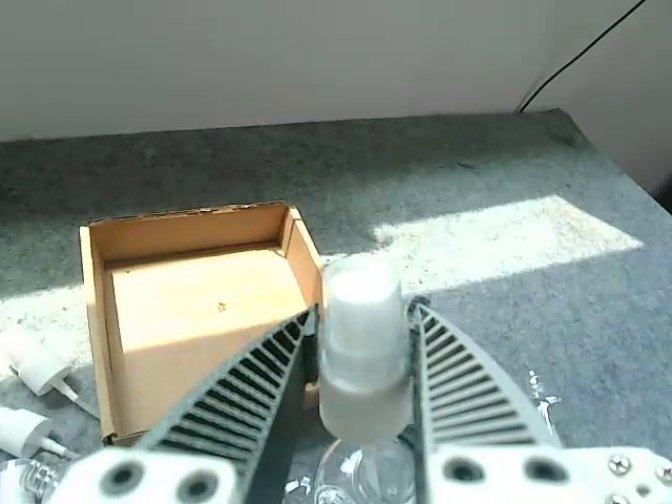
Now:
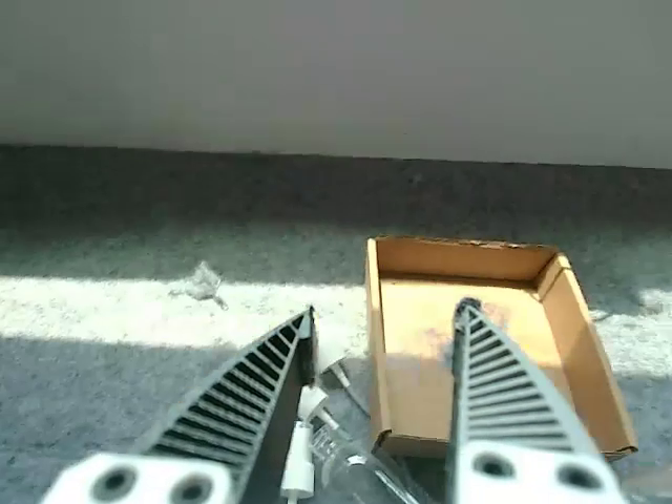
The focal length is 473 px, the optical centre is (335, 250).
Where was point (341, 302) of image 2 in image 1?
[65, 307]
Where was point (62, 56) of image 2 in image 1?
out of view
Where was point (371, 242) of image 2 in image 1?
[83, 230]
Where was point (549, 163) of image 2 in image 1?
[287, 121]
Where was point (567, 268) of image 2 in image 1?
[298, 219]
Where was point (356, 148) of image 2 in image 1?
[69, 127]
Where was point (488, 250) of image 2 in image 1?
[221, 215]
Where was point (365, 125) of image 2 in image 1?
[71, 100]
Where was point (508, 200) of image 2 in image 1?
[249, 162]
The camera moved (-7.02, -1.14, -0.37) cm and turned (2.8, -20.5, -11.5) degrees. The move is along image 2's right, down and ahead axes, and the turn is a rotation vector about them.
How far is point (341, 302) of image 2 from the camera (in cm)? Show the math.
Match in image 1: (65, 307)
Lens distortion: small
With the camera's turn undone = (65, 307) rotated by (-2.8, 20.5, 11.5) degrees = (250, 289)
Disparity in x = 250 − 341 = -91 px
Pixels from centre = 250 − 335 = -85 px
Depth = (focal length × move right − pixels from centre × move ahead) / disparity = (473 × (-7.02) − (-85) × (-0.37)) / (-91) = (-3320.46 − 31.45) / (-91) = -3351.91 / (-91) = 36.8 cm
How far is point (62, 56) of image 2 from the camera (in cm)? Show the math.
Match in image 1: out of view, so can't triangulate
Estimated depth ≈ 39.1 cm
